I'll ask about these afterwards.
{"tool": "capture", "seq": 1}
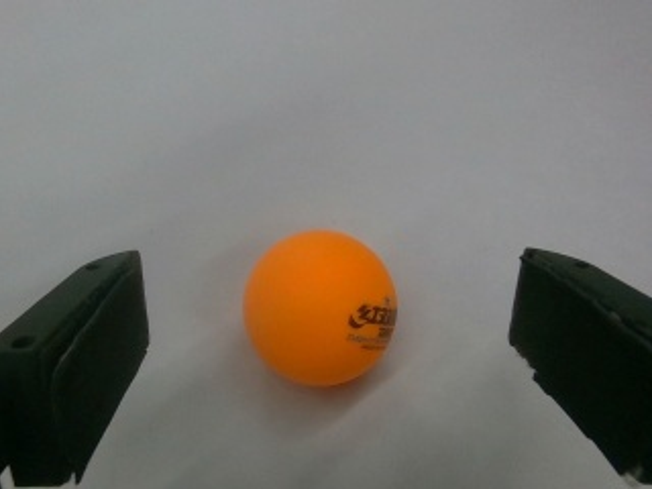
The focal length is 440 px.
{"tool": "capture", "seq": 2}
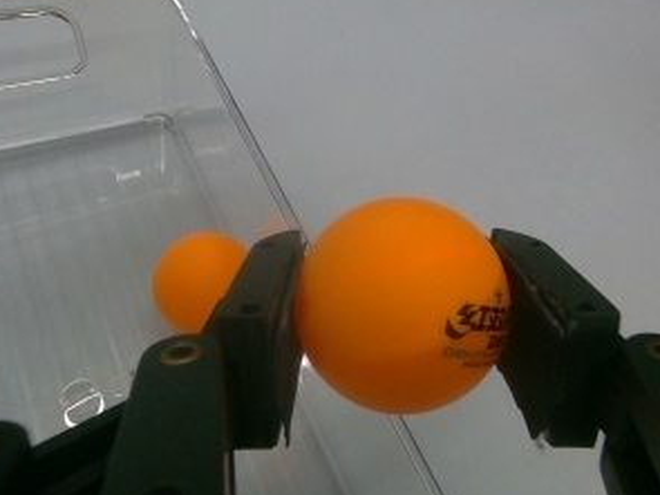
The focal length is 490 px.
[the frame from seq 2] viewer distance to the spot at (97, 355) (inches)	8
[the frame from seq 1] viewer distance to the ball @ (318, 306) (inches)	4
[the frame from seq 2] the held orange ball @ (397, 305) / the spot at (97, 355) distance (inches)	6
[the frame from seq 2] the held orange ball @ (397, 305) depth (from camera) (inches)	3
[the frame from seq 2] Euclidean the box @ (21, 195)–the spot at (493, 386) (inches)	9
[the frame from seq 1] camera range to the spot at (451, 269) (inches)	6
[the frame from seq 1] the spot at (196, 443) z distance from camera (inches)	5
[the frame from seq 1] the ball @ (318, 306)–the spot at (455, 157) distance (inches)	4
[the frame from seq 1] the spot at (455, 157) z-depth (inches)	7
